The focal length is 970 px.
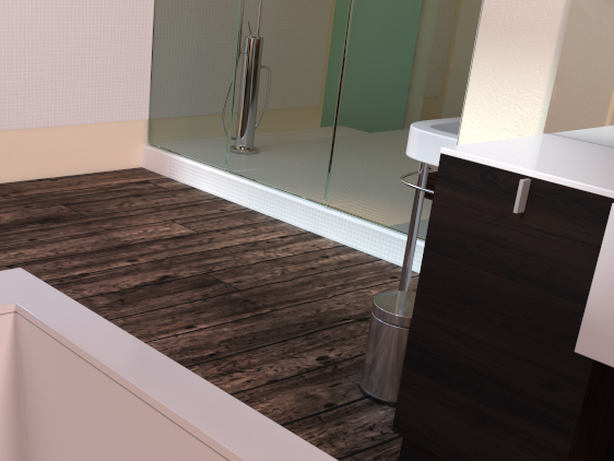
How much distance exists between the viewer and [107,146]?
4.98m

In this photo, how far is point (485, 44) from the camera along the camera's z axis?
2.29 metres

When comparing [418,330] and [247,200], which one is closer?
[418,330]

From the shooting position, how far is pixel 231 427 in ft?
3.83

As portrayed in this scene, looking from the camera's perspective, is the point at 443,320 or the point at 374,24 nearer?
the point at 443,320

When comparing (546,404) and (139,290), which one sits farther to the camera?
(139,290)

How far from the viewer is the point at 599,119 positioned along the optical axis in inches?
82.4

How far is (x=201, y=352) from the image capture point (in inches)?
116

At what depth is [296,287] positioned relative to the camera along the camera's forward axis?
3.59 m

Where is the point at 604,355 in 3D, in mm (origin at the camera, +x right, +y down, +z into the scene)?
(494, 210, 1660)

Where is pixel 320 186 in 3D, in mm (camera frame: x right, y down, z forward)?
(57, -191, 4245)

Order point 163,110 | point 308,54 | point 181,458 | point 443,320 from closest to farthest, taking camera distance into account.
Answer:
point 181,458 → point 443,320 → point 308,54 → point 163,110

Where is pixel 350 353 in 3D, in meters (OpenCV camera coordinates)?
(0.13, 0.39, 3.06)

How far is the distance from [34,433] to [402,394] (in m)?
0.90

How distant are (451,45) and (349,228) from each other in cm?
89

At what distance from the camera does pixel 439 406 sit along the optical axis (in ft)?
6.73

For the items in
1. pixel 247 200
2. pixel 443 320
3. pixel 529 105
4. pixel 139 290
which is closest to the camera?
pixel 443 320

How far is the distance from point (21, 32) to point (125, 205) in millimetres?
947

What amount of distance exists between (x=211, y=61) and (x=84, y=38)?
2.10ft

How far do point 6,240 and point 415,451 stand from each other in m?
2.23

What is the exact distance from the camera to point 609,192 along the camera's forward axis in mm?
1694

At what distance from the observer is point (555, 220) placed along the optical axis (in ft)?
5.83

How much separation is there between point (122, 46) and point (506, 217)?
11.2ft
